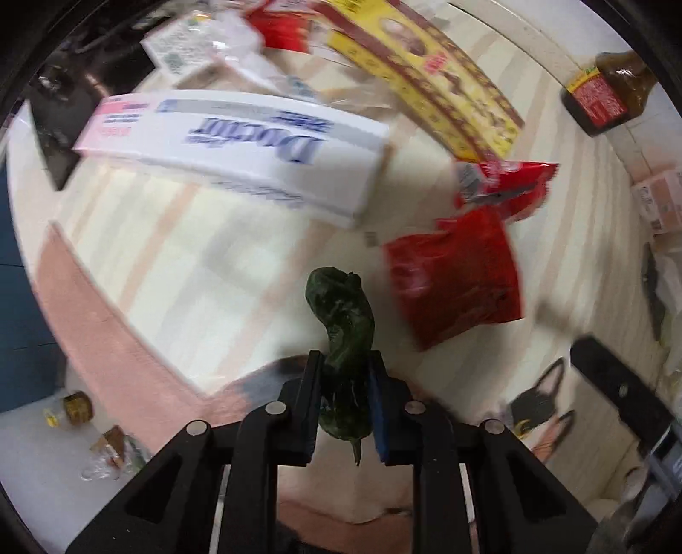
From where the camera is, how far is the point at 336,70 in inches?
5.75

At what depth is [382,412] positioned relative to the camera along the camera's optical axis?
7.8cm

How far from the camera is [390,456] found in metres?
0.065

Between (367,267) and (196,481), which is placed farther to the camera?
(367,267)

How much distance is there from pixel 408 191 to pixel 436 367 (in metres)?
0.110

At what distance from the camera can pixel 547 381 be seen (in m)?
0.158

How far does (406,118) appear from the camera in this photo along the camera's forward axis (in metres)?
0.152

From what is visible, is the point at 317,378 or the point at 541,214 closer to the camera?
the point at 317,378

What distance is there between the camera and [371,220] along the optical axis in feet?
0.486

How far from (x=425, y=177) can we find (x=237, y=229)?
0.120 m

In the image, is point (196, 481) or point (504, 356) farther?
point (504, 356)

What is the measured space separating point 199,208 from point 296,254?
7.0 cm

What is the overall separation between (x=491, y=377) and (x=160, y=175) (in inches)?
10.60

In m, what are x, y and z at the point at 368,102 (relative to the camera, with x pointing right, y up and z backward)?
(0.017, 0.129, -0.147)

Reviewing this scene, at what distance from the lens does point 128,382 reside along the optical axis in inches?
5.34

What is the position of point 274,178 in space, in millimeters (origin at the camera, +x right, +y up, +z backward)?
(-40, 65, -140)

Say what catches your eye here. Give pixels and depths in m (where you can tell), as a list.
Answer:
- red label (605, 93)
- crumpled red plastic wrapper (456, 277)
- round worktop (141, 255): 0.137 m
- flat yellow-and-maroon patterned carton (431, 72): 0.124 m

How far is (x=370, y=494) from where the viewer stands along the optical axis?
0.479 ft
